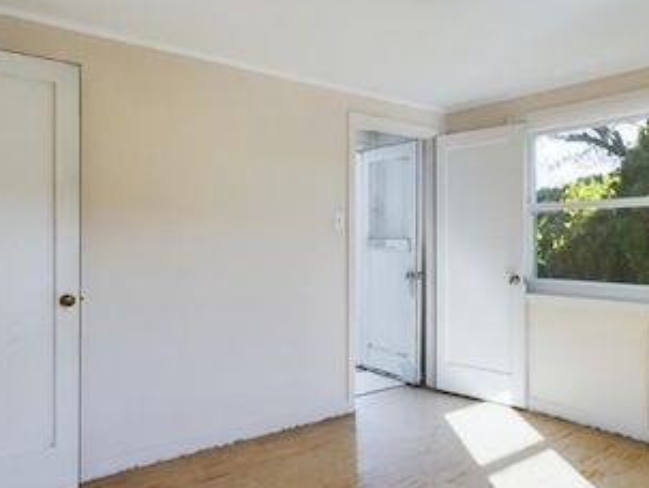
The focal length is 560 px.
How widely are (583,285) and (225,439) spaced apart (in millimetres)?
2478

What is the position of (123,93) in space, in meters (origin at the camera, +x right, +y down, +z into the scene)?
(-1.02, -0.80, 3.27)

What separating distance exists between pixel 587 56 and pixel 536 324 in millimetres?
1790

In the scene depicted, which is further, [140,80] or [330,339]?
[330,339]

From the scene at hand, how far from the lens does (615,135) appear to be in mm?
3283

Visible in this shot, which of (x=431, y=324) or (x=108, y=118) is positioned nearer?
(x=108, y=118)

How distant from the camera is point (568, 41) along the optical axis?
2.84 meters

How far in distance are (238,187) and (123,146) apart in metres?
0.66

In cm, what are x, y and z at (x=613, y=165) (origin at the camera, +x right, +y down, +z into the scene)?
(187, -51, 328)

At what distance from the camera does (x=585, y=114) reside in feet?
11.0

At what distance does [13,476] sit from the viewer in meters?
2.91

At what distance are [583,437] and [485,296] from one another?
1.23 meters

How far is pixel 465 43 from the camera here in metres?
2.99

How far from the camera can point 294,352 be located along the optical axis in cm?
379

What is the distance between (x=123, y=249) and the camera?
3.25 m

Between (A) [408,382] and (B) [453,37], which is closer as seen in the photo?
(B) [453,37]

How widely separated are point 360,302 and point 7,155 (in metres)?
3.28

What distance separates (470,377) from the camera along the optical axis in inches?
164

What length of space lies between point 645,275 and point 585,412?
3.24 feet

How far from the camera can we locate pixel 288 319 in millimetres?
3769

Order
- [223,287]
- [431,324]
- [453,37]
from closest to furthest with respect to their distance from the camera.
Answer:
[453,37] < [223,287] < [431,324]

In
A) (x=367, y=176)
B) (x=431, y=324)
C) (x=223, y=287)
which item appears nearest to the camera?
(x=223, y=287)

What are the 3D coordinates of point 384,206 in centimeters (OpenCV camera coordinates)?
(60, -34, 512)
